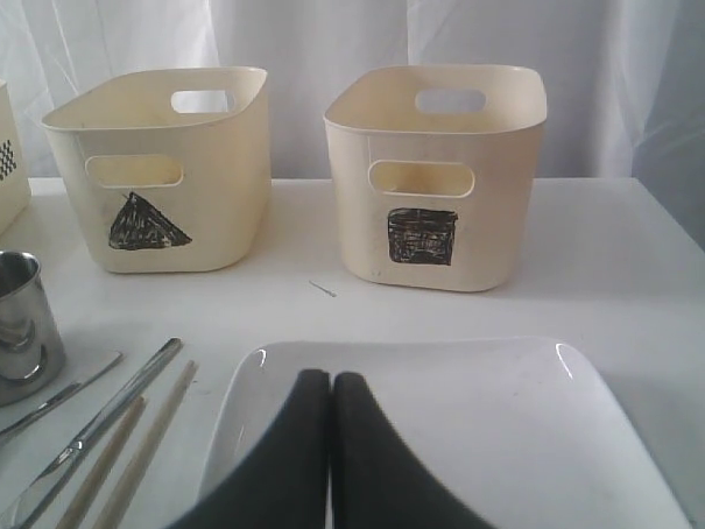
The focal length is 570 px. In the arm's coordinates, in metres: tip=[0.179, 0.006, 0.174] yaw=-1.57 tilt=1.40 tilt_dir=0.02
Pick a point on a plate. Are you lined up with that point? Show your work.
Plate: at (483, 431)
Where the gripper would land, going straight down: below the image
Error right in the image ~ 0.082 m
Error up in the image ~ 0.173 m
Image right, in the arm's axes = (cos(yaw), sin(yaw)) = (cos(-1.57), sin(-1.57)) = (0.001, -1.000)
Image up, in the arm's axes = (-sin(yaw), cos(yaw)) = (1.000, 0.001)
Move = error right * image right + error up * image up = 0.082 * (0.001, -1.000) + 0.173 * (1.000, 0.001) = (0.173, -0.082) m
Target = tip + move = (0.179, 0.006) + (0.173, -0.082) = (0.352, -0.076) m
Distance to move = sqrt(0.173**2 + (-0.082)**2) = 0.191 m
Lined up (within 0.02 m)? 0.191 >= 0.02, so no
